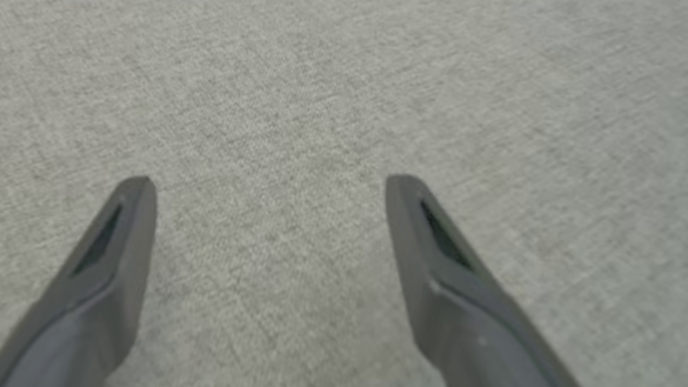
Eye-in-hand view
Compare the depth of the surface at (x=642, y=342) and the surface at (x=539, y=69); which is closer to the camera? Format: JSON
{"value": "surface at (x=642, y=342)"}
How far from the camera would you say the surface at (x=376, y=59) is in cm? No need to be exact. Format: JSON
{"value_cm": 17}
How far apart, point to point, are the surface at (x=539, y=69) and the surface at (x=376, y=59) in cm? No need to be exact. Format: JSON
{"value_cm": 5}
Tell me: the surface at (x=17, y=75) or the surface at (x=341, y=47), which is nearer the camera? Format: JSON
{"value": "surface at (x=17, y=75)"}
Is the surface at (x=71, y=154) less than 8 centimeters out from the lens? Format: JSON
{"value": false}
depth of the surface at (x=578, y=240)
Use cm. No need to be exact. Format: JSON
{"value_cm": 13}
